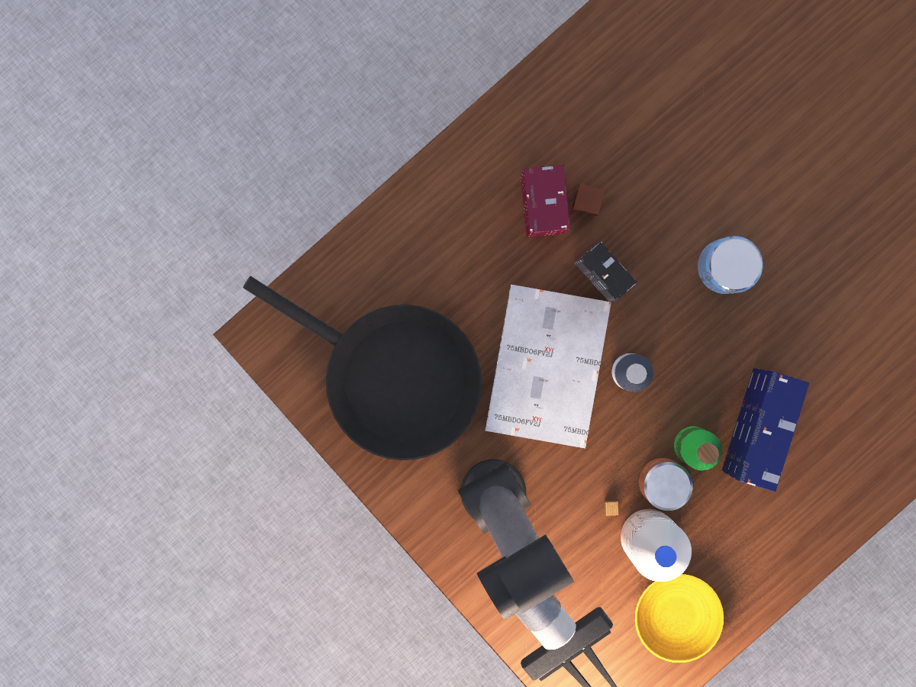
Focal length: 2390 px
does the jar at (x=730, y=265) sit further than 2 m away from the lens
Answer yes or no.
yes
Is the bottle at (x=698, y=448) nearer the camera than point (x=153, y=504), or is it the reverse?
bottle at (x=698, y=448)
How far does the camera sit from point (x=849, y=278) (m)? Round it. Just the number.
3.7
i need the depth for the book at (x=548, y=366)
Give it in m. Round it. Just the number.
3.7
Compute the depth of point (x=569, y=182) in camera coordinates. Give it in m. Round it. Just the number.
3.7
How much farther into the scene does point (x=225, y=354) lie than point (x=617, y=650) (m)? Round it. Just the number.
0.7
